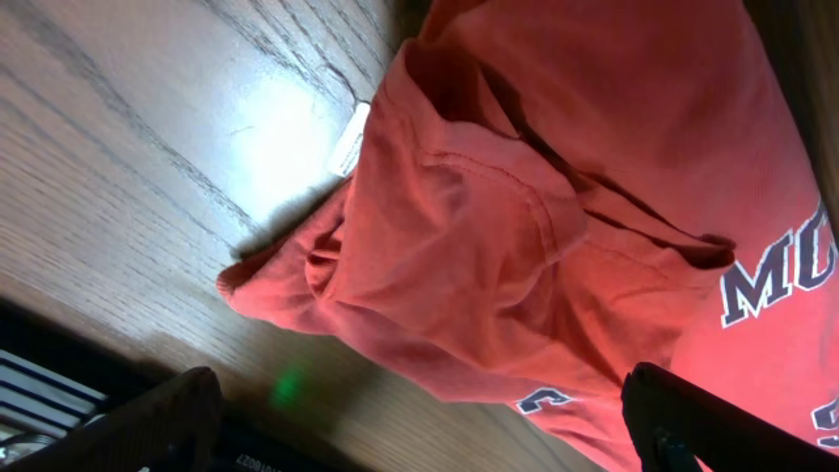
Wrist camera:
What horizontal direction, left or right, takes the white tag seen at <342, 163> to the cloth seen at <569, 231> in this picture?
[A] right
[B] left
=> A
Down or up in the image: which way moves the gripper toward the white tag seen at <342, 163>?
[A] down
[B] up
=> B
